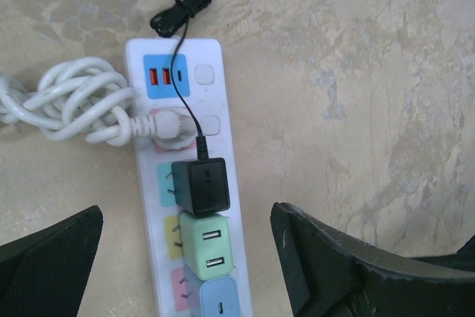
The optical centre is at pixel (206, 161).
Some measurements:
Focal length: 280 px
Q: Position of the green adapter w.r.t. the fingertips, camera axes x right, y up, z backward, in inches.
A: (0.3, -0.8, -1.4)
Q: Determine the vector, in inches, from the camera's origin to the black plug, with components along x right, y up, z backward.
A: (-0.1, -0.4, -7.3)
